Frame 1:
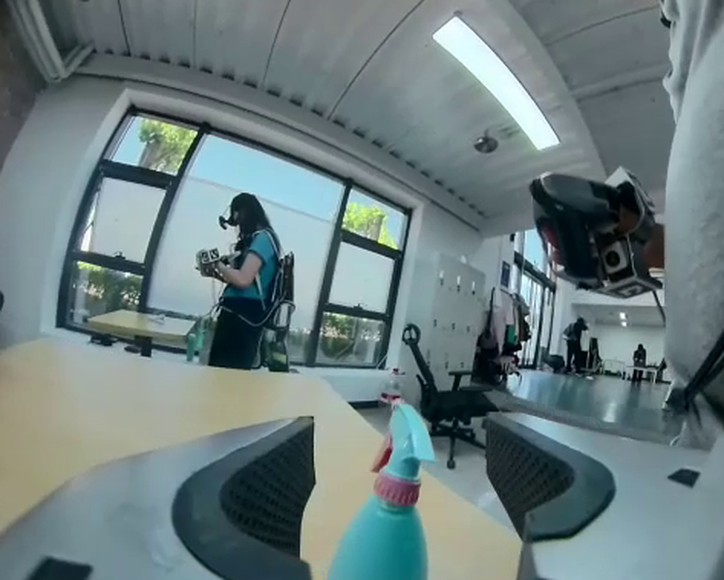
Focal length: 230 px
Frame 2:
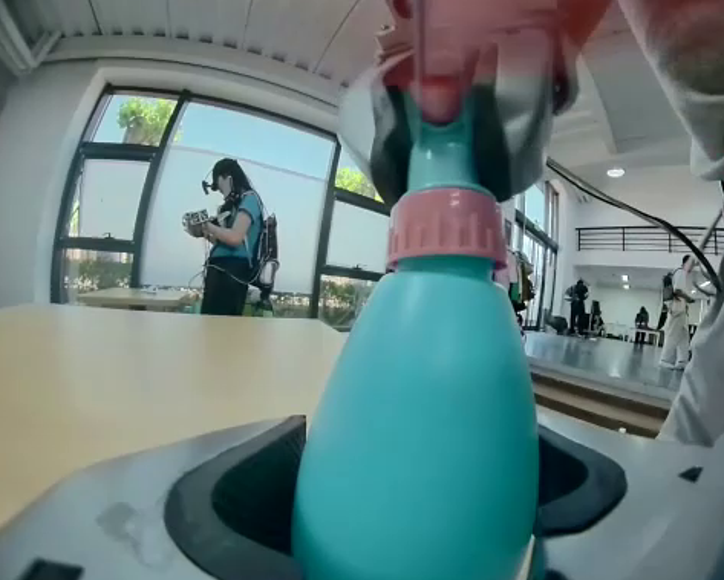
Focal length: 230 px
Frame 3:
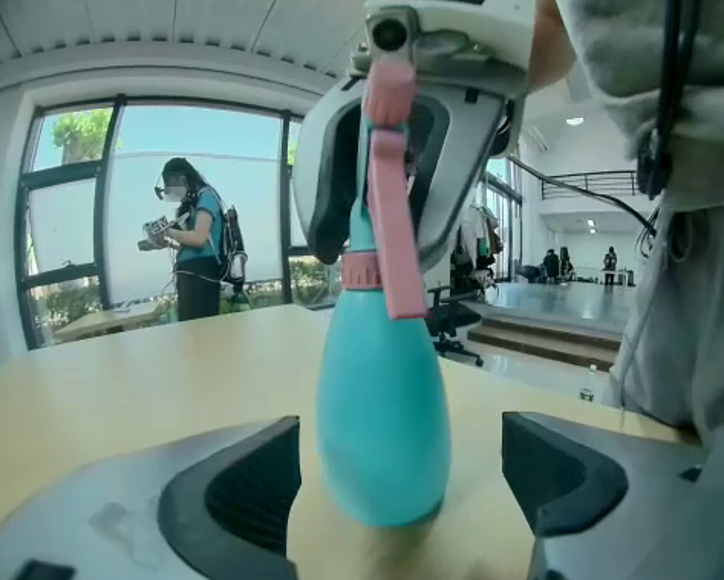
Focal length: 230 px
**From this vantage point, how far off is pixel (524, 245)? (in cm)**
617

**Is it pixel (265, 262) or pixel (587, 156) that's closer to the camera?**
pixel (265, 262)

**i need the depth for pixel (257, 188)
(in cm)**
226

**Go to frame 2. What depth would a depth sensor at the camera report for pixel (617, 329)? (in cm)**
505

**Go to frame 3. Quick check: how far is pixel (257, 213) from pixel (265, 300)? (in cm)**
89

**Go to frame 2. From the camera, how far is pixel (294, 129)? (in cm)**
232

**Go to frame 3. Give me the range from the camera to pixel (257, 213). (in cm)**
229

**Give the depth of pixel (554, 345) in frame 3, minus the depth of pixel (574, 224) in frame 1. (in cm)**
156

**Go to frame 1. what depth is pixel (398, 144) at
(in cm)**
235

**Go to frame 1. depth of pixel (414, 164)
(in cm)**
263

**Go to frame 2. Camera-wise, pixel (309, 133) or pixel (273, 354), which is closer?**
pixel (273, 354)

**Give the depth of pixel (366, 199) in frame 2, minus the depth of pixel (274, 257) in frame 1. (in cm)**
129

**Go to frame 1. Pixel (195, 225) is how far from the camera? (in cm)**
209

